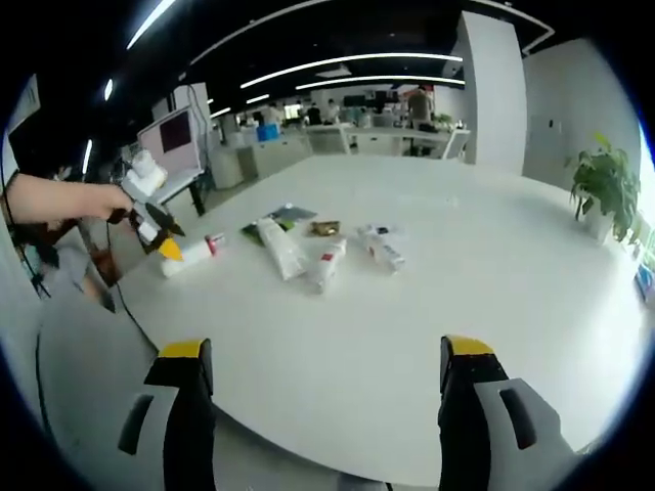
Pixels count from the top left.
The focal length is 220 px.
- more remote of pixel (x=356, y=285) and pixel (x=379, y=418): Pixel (x=356, y=285).
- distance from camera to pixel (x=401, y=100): 385.7 cm.
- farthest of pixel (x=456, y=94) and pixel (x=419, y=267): Pixel (x=456, y=94).
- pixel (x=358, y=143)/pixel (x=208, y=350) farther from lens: Pixel (x=358, y=143).
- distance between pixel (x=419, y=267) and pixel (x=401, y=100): 509.7 cm.
